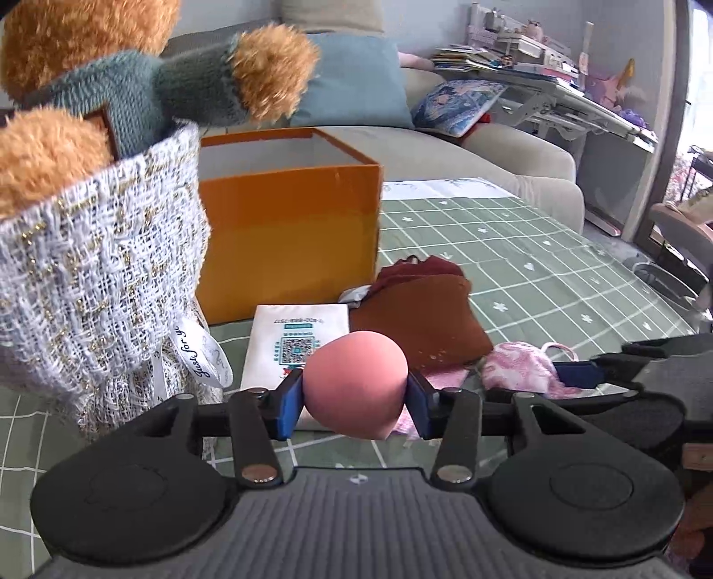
Q1. Going left to right through the image, is the teal plush doll the first of the pink ball and the teal plush doll you would count?
A1. yes

Q2. A curtain drawn sideways across the camera's view hides the teal plush doll sooner than the pink ball. Was it drawn from the left or right?
A2. left

Q3. Viewed upside down, would the pink ball look higher in the photo than the teal plush doll?
A3. yes

Q4. Rejecting the object shown higher in the frame, which of the pink ball or the teal plush doll would be chosen?
A4. the pink ball

